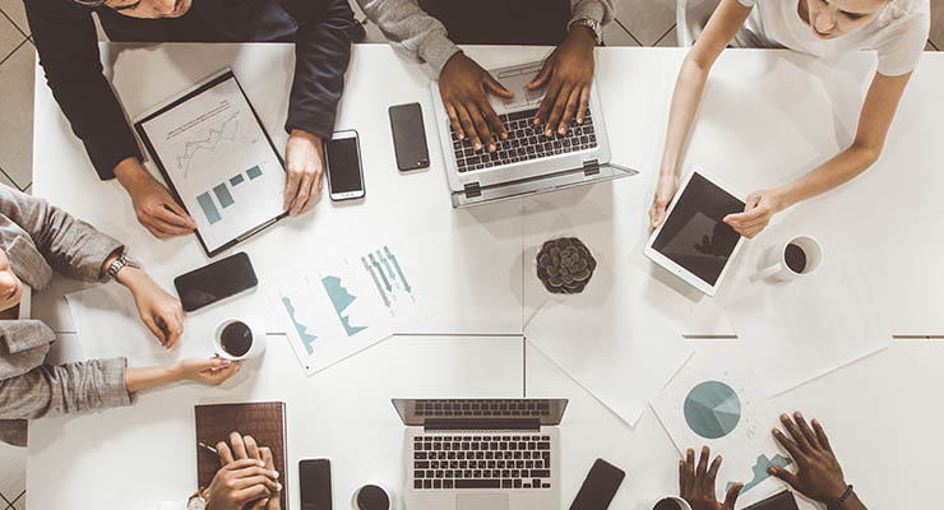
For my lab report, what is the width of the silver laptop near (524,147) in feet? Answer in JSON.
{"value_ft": 1.1}
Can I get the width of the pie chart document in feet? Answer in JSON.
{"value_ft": 0.6}
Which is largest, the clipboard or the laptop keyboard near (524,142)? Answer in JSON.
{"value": "clipboard"}
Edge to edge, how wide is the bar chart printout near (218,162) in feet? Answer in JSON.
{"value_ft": 0.7}
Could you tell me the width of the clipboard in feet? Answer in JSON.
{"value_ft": 0.7}
